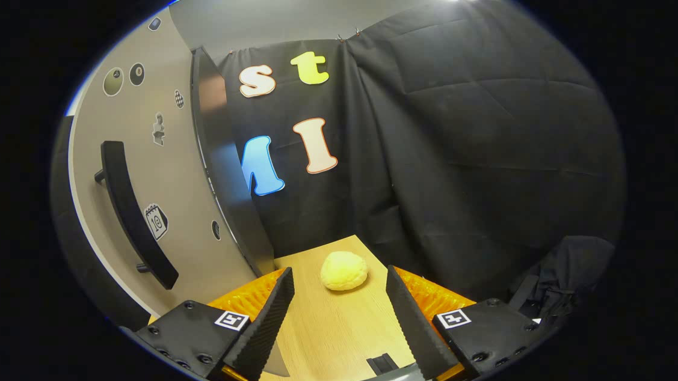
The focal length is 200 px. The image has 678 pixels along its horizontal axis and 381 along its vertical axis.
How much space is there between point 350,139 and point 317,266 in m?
0.29

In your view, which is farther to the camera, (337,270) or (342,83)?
(342,83)

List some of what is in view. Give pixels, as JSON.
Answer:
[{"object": "open cabinet door", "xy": [133, 211]}]

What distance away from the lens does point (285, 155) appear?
13.80 inches

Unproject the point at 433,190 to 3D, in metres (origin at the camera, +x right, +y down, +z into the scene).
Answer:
(0.175, 0.000, 0.325)

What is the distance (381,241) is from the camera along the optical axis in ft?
1.39

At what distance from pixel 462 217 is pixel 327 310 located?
28.3 cm

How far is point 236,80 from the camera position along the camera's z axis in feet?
0.95

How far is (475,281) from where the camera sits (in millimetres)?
284

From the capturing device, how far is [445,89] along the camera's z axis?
234 mm

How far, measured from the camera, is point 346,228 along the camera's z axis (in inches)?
16.00

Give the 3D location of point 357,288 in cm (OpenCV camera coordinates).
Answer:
(2.8, 16.5, 25.0)

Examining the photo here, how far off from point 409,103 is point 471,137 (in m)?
0.13

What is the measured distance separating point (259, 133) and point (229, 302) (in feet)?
1.08

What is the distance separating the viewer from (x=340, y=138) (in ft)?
1.24

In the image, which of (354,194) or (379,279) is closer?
(379,279)

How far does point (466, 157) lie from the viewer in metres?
0.25
